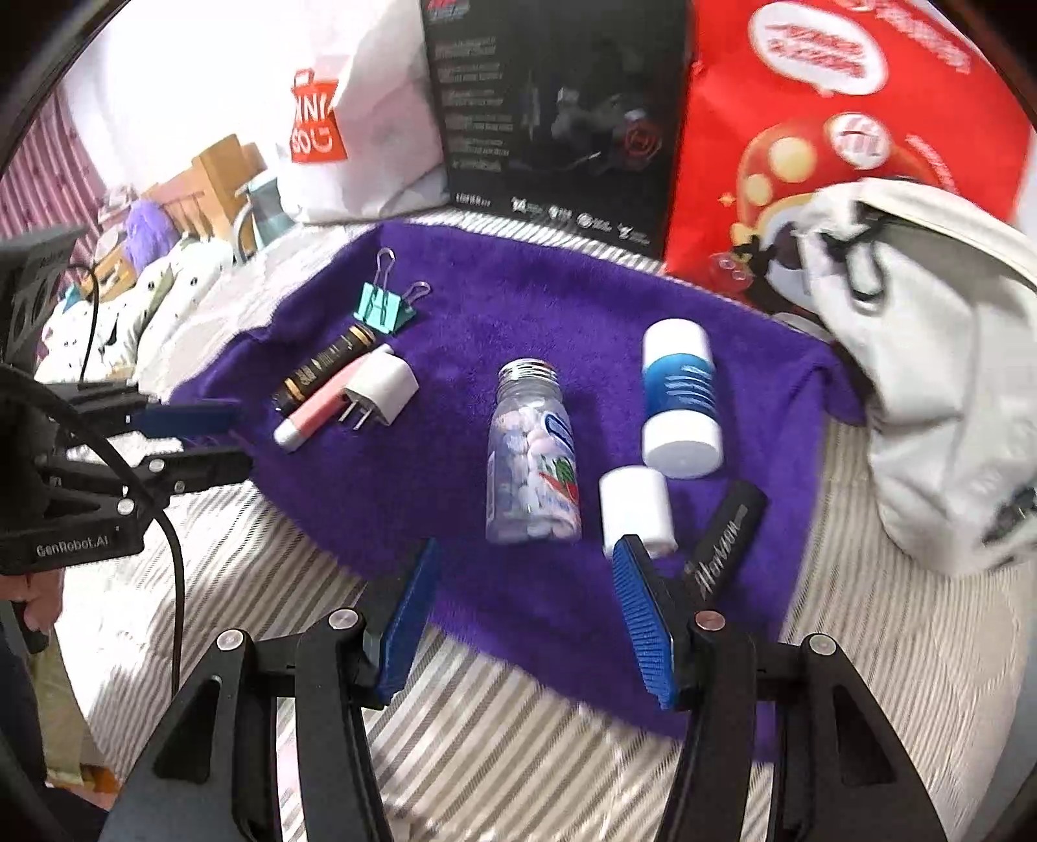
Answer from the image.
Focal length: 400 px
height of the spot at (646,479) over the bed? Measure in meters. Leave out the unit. 0.032
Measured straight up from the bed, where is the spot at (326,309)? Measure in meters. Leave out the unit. 0.018
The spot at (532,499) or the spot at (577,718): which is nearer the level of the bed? spot at (577,718)
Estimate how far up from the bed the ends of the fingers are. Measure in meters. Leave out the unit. 0.046
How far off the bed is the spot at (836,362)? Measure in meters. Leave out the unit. 0.045
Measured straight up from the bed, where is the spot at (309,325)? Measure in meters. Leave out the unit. 0.019
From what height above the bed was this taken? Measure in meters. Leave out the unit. 0.175
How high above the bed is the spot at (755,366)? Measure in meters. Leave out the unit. 0.019
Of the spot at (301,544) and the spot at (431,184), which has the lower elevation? spot at (301,544)
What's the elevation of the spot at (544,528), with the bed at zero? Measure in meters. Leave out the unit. 0.022
